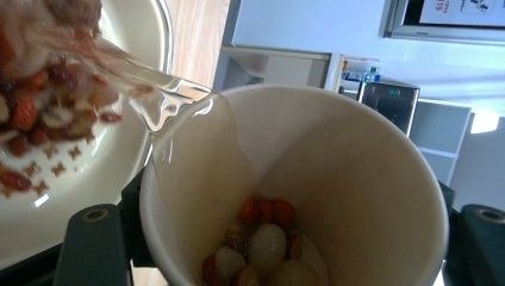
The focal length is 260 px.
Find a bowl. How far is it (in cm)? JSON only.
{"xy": [288, 142], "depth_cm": 10.8}
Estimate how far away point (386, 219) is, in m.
0.08
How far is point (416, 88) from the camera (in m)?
1.58
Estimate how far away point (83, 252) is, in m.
0.05
